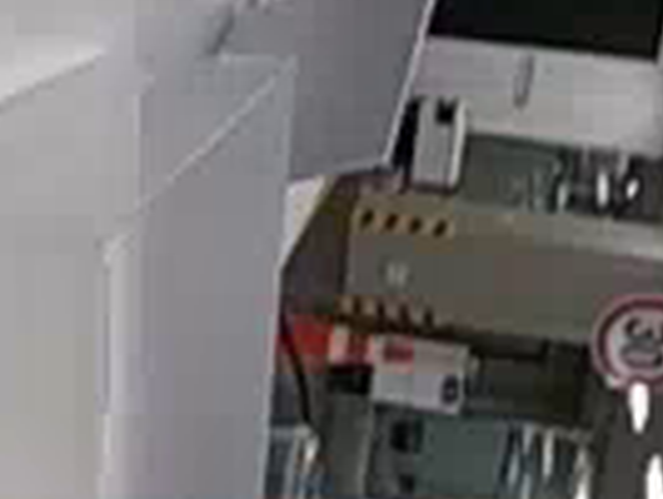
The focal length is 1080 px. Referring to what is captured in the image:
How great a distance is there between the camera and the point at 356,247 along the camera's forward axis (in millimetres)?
8307

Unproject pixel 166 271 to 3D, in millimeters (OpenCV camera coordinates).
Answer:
(-91, 13, 588)

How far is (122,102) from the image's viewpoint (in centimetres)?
42.0

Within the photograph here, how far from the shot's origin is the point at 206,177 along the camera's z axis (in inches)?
22.12

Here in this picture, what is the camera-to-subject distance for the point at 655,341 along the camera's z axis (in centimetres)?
490.6

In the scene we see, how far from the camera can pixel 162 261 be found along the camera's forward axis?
1.925 ft

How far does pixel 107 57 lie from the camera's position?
0.50 metres

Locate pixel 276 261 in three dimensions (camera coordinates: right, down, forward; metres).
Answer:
(-0.030, 0.007, 0.566)

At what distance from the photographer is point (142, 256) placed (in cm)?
58.8

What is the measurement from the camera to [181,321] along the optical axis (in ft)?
1.95

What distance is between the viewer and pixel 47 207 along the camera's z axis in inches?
11.76
